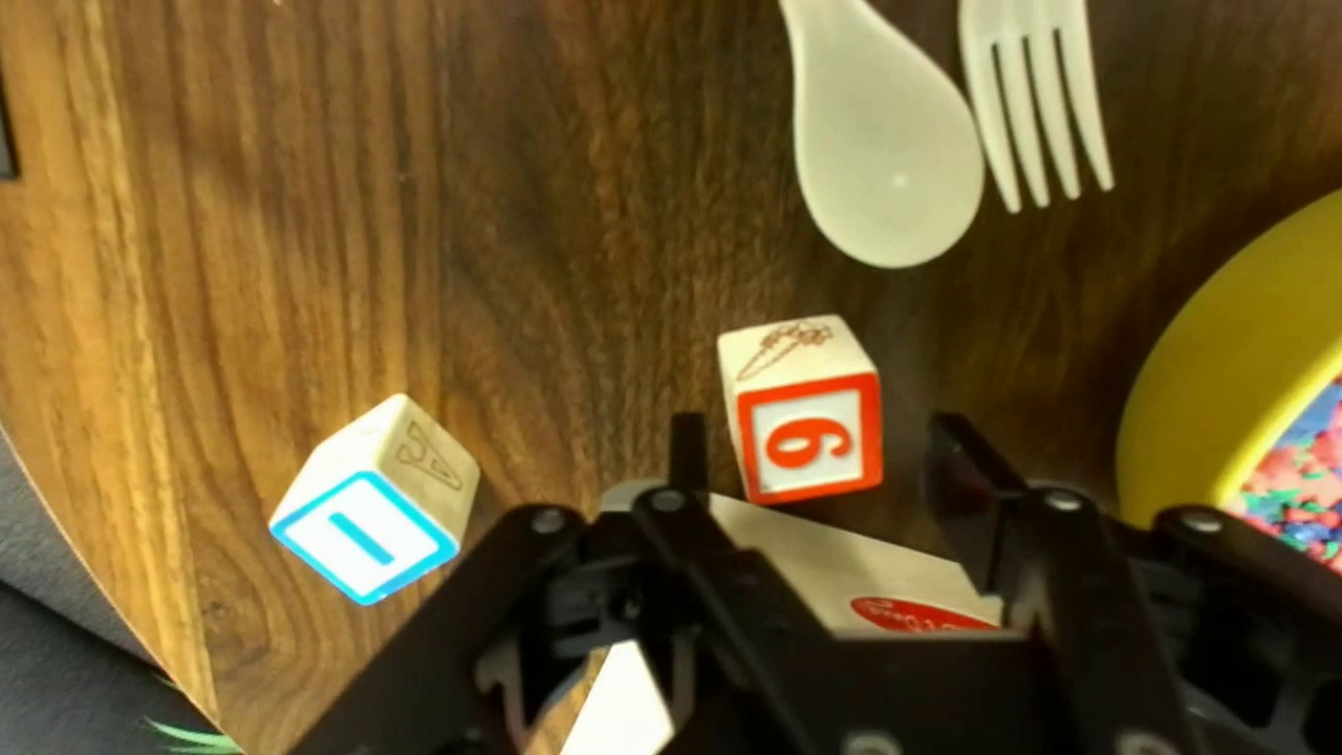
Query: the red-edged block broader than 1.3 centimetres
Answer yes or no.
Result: yes
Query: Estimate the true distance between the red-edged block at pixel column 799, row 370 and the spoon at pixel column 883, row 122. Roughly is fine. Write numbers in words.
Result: five centimetres
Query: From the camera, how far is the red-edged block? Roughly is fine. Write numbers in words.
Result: sixteen centimetres
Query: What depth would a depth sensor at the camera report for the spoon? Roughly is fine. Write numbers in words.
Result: sixteen centimetres
